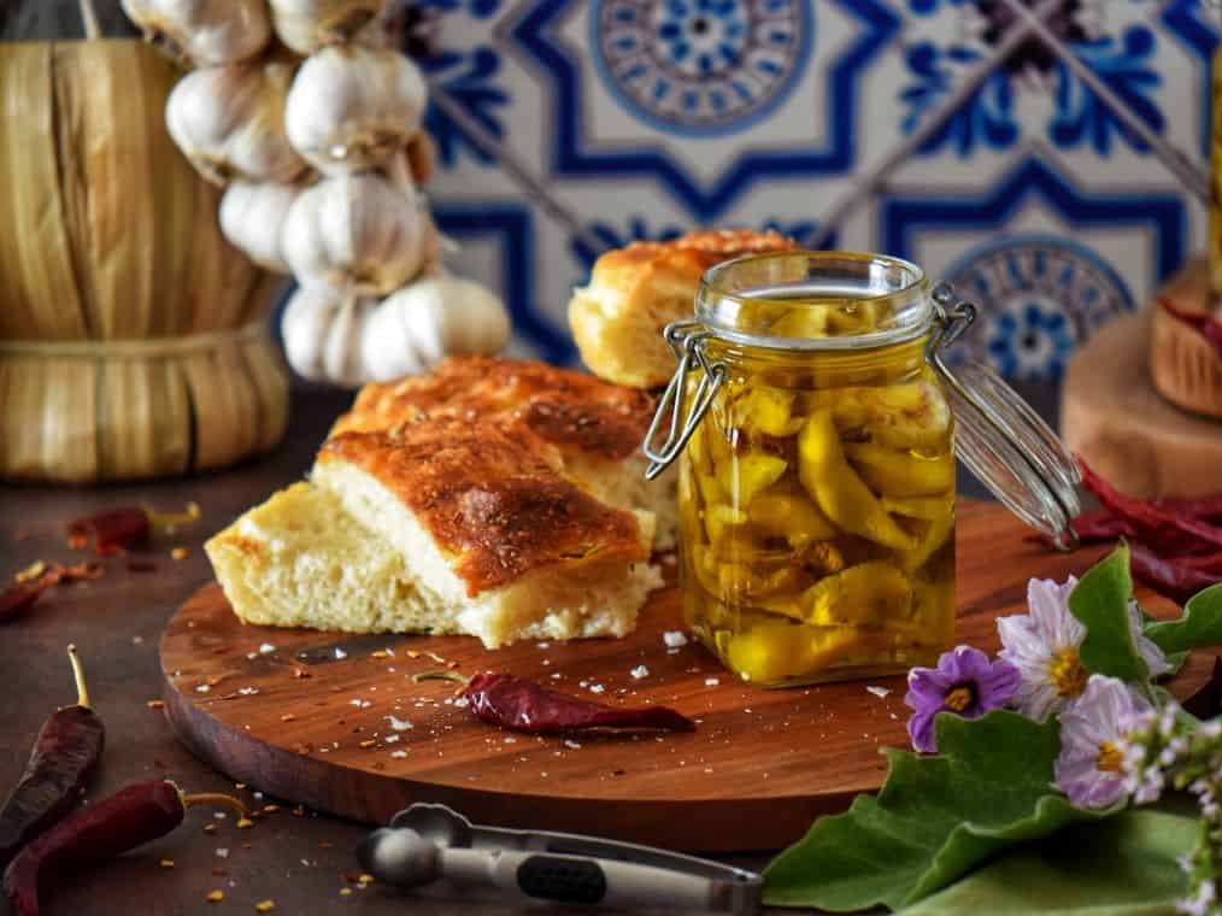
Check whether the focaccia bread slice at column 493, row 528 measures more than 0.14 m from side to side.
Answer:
no
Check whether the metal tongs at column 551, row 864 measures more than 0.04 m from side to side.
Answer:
no
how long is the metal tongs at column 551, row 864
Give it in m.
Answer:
0.111
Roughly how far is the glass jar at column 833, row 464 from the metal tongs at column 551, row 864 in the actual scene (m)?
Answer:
0.158
